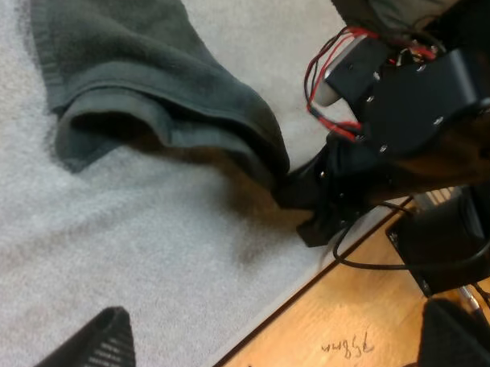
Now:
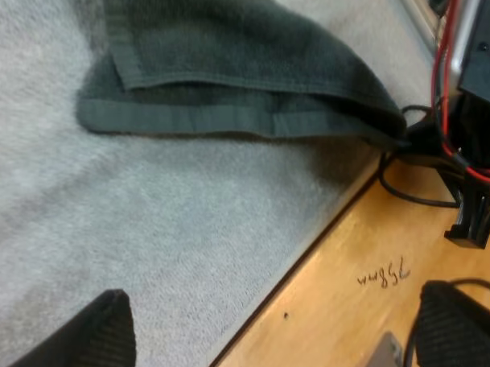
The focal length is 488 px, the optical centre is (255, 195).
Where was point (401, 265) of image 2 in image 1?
[364, 339]
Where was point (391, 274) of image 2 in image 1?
[355, 346]
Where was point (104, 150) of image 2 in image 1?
[105, 208]
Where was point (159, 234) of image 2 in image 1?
[142, 280]
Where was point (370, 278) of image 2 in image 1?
[334, 347]
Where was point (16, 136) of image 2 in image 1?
[37, 190]
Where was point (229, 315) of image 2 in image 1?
[196, 358]
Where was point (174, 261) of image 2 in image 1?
[152, 304]
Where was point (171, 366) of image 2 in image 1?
out of view
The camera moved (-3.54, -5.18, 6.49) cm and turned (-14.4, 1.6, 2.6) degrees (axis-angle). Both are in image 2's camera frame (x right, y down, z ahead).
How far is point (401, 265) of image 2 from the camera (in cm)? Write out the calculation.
Match in image 1: (364, 339)
Lens distortion: small
With the camera's turn undone = (364, 339) rotated by (14.4, -1.6, -2.6) degrees = (349, 207)
Shift in y = 207 - 265 = -58 px
Pixels from centre = 207 - 195 = 12 px
Depth = (focal length * move down - pixels from centre * move ahead) / shift = (488 * (-5.18) - 12 * 6.49) / (-58) = (-2527.84 - 77.88) / (-58) = -2605.72 / (-58) = 44.9 cm
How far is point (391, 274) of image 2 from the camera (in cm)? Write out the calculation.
Match in image 1: (355, 346)
Lens distortion: small
With the camera's turn undone = (355, 346) rotated by (14.4, -1.6, -2.6) degrees = (341, 214)
Shift in y = 214 - 274 = -60 px
Pixels from centre = 214 - 195 = 19 px
Depth = (focal length * move down - pixels from centre * move ahead) / shift = (488 * (-5.18) - 19 * 6.49) / (-60) = (-2527.84 - 123.31) / (-60) = -2651.15 / (-60) = 44.2 cm
